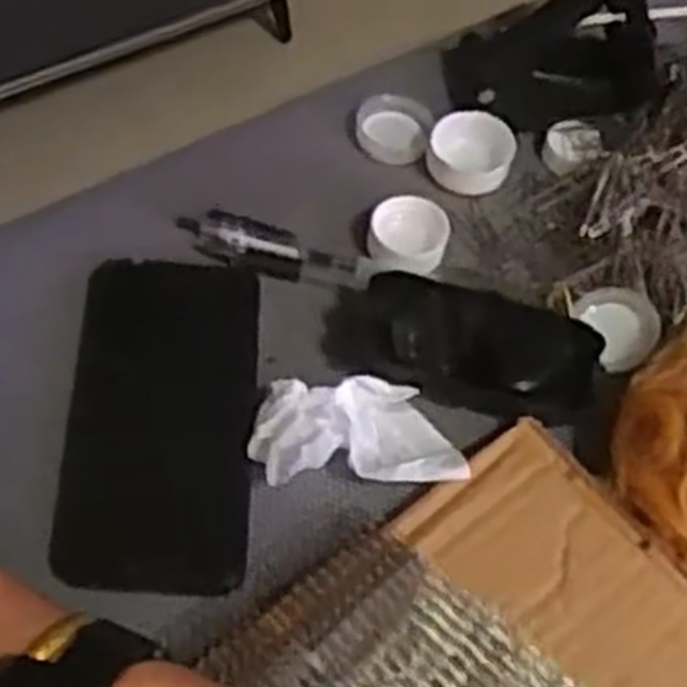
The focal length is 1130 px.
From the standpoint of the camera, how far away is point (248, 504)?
488mm

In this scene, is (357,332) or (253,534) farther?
(357,332)

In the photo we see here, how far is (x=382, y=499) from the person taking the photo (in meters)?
0.498

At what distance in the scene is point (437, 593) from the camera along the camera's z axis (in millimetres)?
444

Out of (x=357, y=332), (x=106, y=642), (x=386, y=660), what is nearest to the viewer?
(x=106, y=642)

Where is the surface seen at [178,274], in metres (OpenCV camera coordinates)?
(-0.080, -0.033, 0.544)

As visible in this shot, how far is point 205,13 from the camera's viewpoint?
1.544 metres

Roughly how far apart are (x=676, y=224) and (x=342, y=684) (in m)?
0.277

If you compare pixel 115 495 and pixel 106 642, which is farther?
pixel 115 495

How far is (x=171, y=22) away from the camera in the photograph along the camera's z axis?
1.542m

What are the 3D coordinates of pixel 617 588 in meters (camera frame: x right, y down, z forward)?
(0.114, 0.102, 0.472)

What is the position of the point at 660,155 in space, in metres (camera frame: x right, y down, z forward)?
(0.155, -0.092, 0.573)

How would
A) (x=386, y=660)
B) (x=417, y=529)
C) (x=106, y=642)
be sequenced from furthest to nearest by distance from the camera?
1. (x=417, y=529)
2. (x=386, y=660)
3. (x=106, y=642)

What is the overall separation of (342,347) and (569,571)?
149 millimetres

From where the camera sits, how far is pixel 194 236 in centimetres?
56.8

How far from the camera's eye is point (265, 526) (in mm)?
480

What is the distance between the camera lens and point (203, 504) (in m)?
0.489

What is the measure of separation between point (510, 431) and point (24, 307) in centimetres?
23.3

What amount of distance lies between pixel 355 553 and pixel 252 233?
0.595 ft

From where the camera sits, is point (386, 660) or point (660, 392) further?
point (660, 392)

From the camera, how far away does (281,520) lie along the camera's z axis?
1.580 feet
